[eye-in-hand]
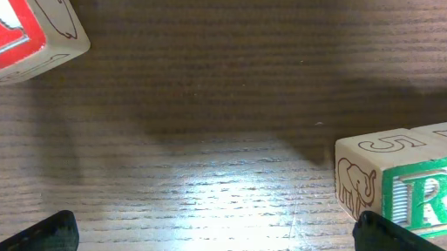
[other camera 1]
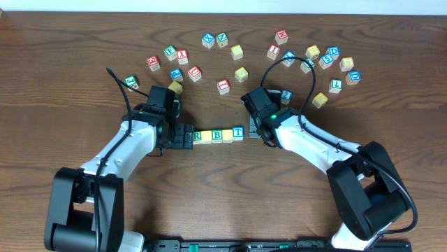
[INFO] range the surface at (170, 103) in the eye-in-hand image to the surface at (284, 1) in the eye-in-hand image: 0.054 m
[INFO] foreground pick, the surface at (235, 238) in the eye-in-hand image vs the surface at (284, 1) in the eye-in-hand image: The surface at (284, 1) in the eye-in-hand image
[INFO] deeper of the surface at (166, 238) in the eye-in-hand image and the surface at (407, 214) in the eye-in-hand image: The surface at (166, 238) in the eye-in-hand image
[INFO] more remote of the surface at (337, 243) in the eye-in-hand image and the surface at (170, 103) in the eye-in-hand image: The surface at (337, 243) in the eye-in-hand image
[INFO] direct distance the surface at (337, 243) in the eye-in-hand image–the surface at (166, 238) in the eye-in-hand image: 0.075 m
